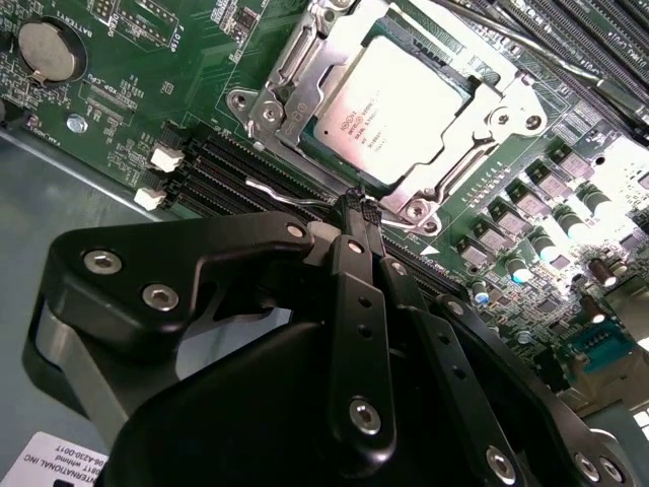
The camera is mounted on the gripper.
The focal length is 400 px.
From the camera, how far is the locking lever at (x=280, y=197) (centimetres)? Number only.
17.1

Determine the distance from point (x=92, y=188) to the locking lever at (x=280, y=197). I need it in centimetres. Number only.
8.1

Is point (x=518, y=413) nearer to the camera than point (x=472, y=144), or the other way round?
point (x=518, y=413)

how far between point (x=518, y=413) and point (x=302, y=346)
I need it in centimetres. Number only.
5.3

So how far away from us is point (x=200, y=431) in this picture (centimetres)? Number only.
5.8

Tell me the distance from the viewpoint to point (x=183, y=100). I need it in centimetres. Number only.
15.4

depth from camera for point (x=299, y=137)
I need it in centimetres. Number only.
15.1

